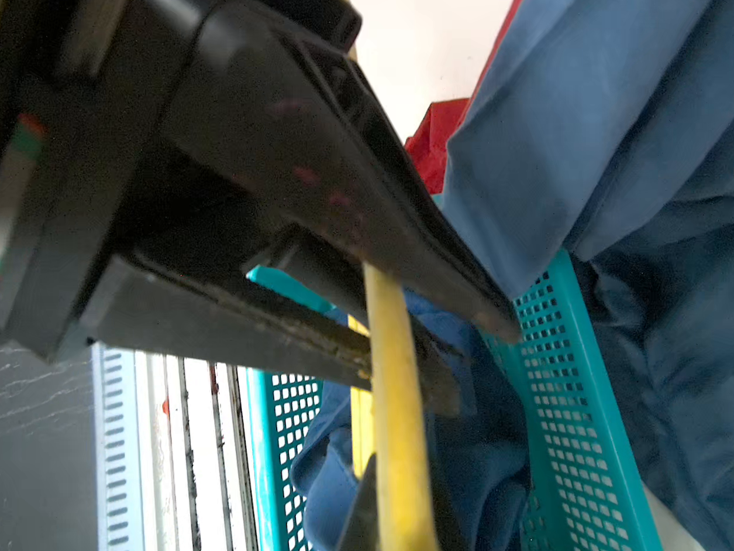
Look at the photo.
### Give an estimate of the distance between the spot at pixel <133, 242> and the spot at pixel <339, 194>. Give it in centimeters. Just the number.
3.9

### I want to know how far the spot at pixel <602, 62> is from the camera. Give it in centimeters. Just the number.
11.0

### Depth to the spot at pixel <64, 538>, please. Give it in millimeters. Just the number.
402

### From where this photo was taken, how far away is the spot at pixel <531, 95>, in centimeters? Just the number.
13.7

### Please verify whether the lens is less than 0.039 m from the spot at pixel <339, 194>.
Nope.

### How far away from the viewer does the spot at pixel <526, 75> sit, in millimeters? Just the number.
133

